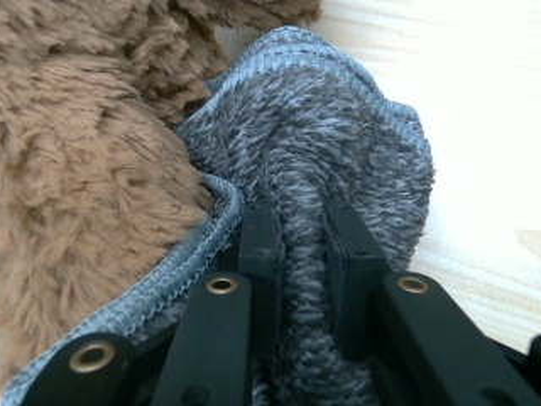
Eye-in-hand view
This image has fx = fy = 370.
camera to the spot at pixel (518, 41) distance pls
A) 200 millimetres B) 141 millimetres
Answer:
A
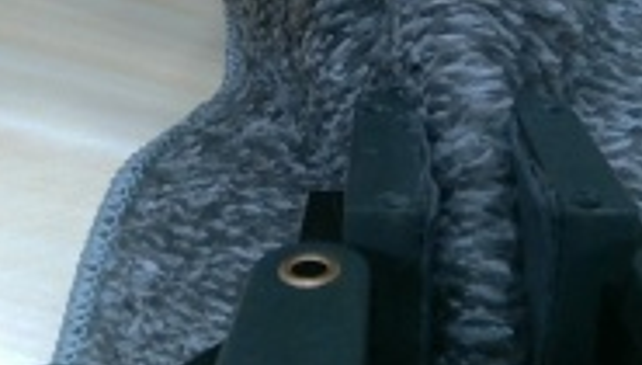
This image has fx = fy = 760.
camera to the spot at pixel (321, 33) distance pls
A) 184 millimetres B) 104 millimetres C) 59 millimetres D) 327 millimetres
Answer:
B
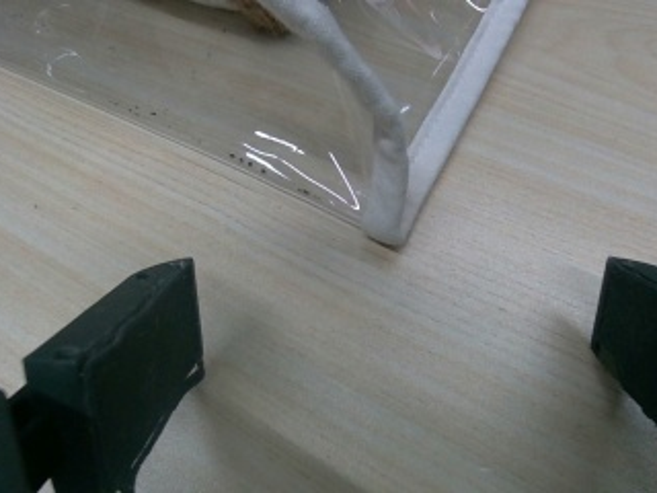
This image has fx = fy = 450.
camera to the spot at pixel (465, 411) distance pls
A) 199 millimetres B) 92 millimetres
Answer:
B
